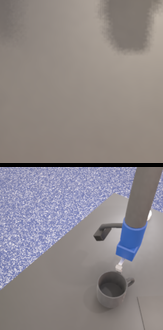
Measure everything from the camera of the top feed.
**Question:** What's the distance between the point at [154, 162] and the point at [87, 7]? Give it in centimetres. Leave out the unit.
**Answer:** 6.8

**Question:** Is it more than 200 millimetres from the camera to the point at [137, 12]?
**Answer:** no

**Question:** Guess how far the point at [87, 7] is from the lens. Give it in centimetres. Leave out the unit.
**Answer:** 13.9

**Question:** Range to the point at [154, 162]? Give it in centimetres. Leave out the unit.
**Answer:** 17.5

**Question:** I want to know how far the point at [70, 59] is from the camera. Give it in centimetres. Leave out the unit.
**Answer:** 14.8

